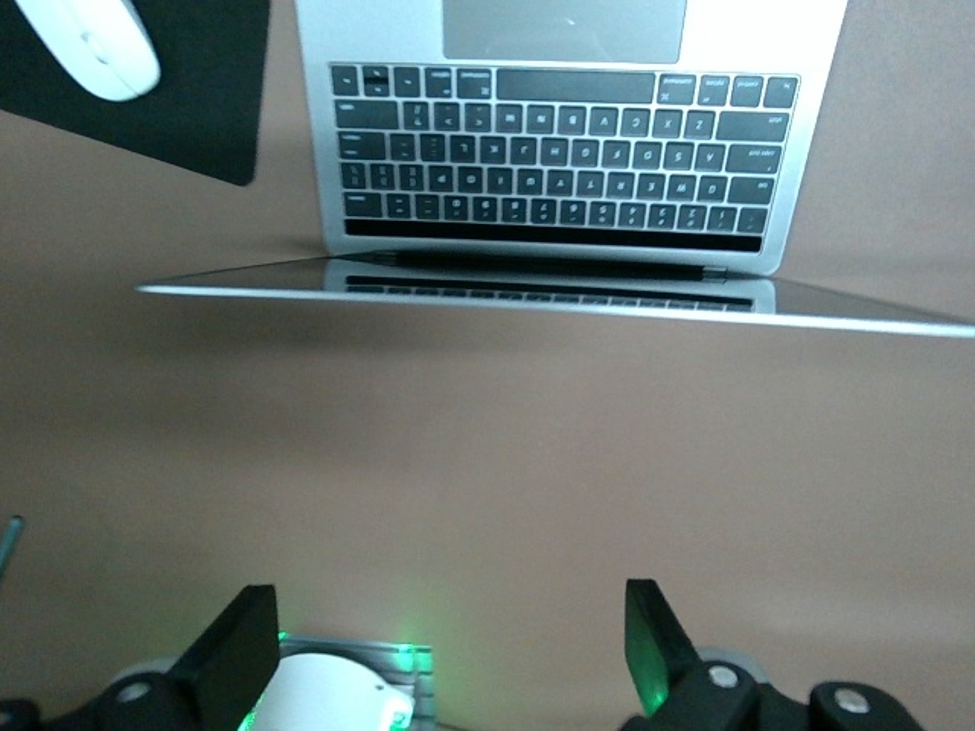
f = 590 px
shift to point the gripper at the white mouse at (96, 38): 8.6 in left; 9.4 in up
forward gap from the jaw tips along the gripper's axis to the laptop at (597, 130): 8.1 in
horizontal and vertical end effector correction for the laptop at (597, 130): 2.9 in right; 7.5 in up
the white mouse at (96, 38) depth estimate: 13.3 in
